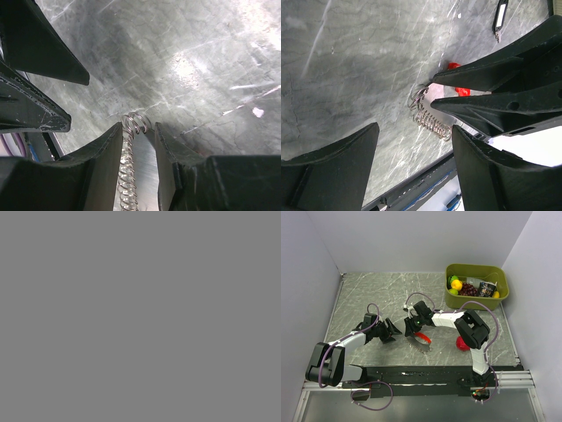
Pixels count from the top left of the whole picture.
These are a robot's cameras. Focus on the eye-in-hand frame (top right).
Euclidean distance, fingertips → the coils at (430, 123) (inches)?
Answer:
4.2 inches
